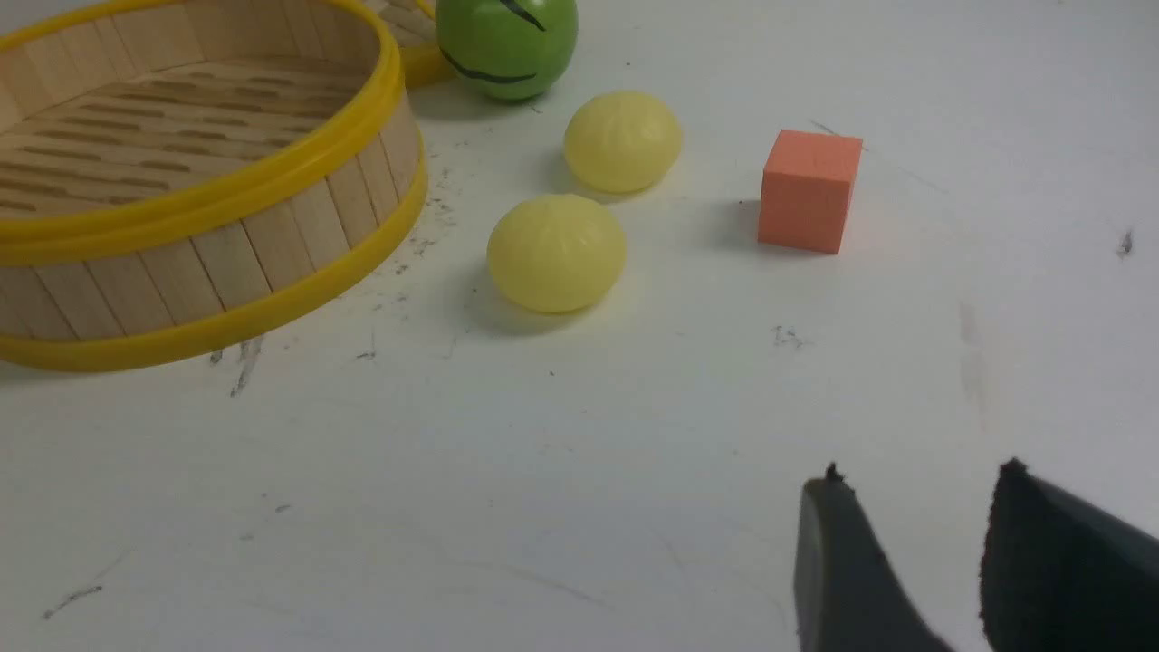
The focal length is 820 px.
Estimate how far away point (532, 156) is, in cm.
41.4
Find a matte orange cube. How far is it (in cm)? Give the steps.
Position in the image: (815, 159)
Endpoints: (798, 247), (817, 134)
Size in the image = √((817 − 798)² + (247 − 134)²) = 115 px
Physical size ≈ 4.7 cm
Depth = focal length × physical size ÷ size in the image = 820 × 4.7 ÷ 115 = 33.5 cm
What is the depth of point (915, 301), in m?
0.32
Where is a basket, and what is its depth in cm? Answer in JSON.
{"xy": [283, 123], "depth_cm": 40.0}
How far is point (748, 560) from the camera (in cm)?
24.0
